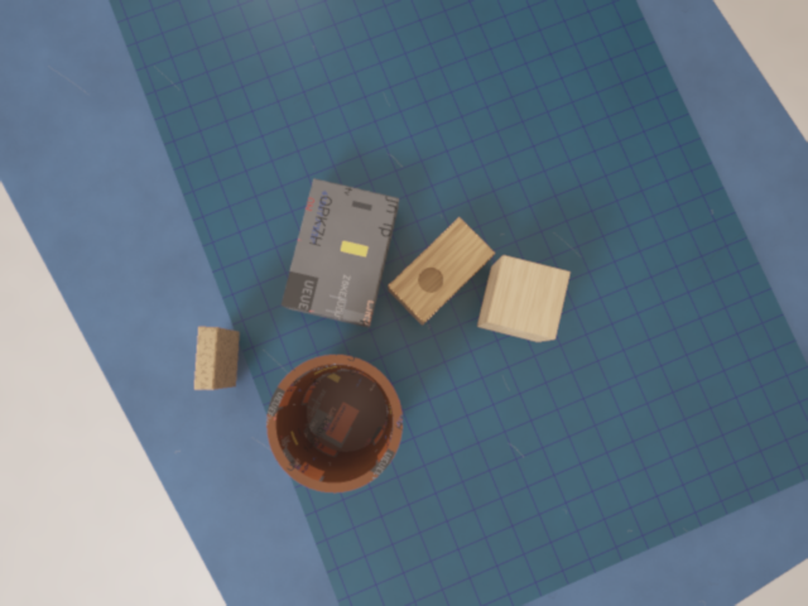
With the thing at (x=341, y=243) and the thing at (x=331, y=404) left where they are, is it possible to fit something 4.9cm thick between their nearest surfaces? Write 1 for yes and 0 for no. 0
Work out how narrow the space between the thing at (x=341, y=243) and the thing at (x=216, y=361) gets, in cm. 3.5
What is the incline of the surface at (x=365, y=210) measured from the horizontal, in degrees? 0
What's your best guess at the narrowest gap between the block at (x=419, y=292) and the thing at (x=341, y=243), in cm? 0.6
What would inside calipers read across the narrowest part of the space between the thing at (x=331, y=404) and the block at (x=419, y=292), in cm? 4.3
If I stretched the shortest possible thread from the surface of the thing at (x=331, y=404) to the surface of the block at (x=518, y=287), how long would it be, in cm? 7.0
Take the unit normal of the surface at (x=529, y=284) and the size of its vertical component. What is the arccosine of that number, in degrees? 0
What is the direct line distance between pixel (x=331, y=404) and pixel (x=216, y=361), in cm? 8.2
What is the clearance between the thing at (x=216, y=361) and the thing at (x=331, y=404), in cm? 4.1
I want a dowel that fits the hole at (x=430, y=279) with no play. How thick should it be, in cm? 1.6
